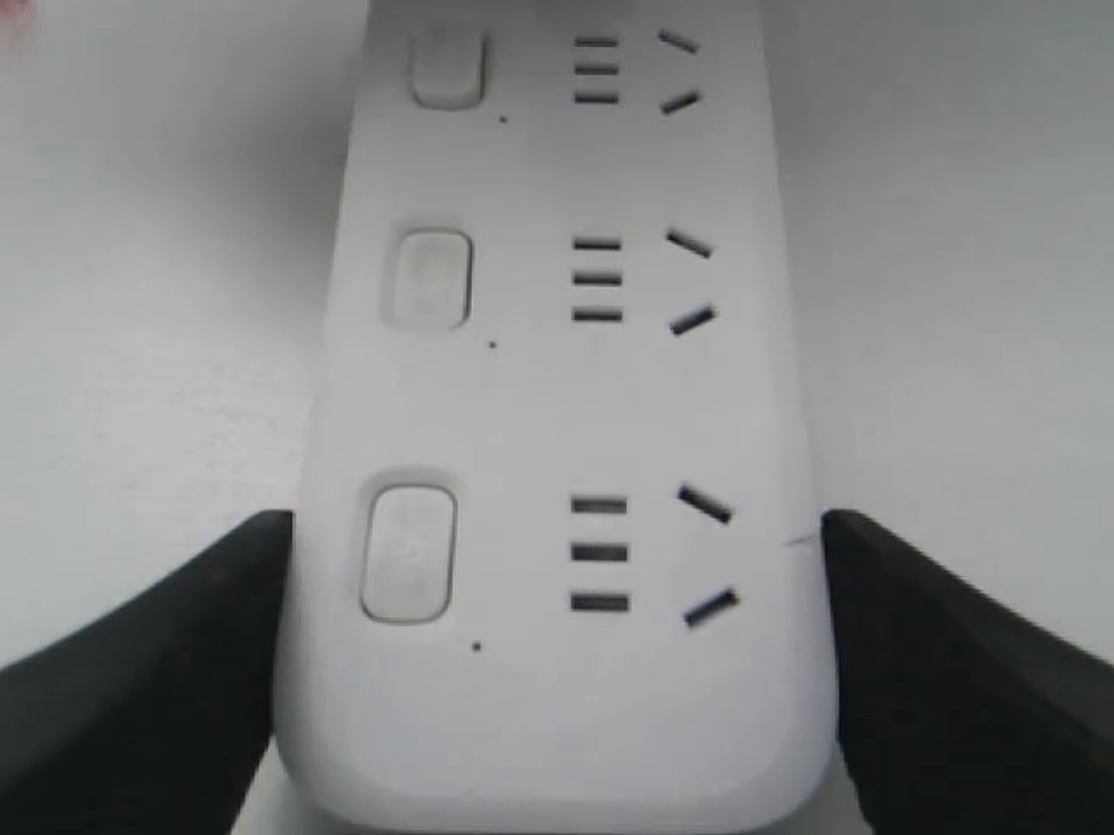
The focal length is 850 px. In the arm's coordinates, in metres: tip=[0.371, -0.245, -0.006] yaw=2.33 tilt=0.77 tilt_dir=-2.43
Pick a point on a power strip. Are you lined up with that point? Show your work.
Power strip: at (554, 625)
Where the gripper would land, going straight down: (565, 606)
Offset right in the picture ≈ -0.001 m
Offset up in the picture ≈ -0.004 m
Picture right, in the arm's axes = (cos(yaw), sin(yaw)) = (cos(2.33), sin(2.33)) = (-0.688, 0.725)
Picture up, in the arm's axes = (-sin(yaw), cos(yaw)) = (-0.725, -0.688)
Move = offset right × picture right + offset up × picture up = -0.001 × (-0.688, 0.725) + (-0.004) × (-0.725, -0.688) = (0.004, 0.002) m
New position = tip + move = (0.371, -0.245) + (0.004, 0.002) = (0.375, -0.243) m
Length of the move = √(0.004² + 0.002²) = 0.004 m
Lined up (within 0.02 m)? 0.004 < 0.02, so yes
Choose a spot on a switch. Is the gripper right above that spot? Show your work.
Switch: at (408, 573)
Where the gripper would land, going straight down: (565, 606)
Offset right in the picture ≈ -0.020 m
Offset up in the picture ≈ 0.002 m
Picture right, in the arm's axes = (cos(yaw), sin(yaw)) = (cos(2.33), sin(2.33)) = (-0.688, 0.725)
Picture up, in the arm's axes = (-sin(yaw), cos(yaw)) = (-0.725, -0.688)
Move = offset right × picture right + offset up × picture up = -0.020 × (-0.688, 0.725) + 0.002 × (-0.725, -0.688) = (0.012, -0.016) m
New position = tip + move = (0.371, -0.245) + (0.012, -0.016) = (0.383, -0.261) m
Length of the move = √(0.012² + (-0.016)²) = 0.02000 m
Lined up (within 0.02 m)? 0.02000 ≥ 0.02, so no
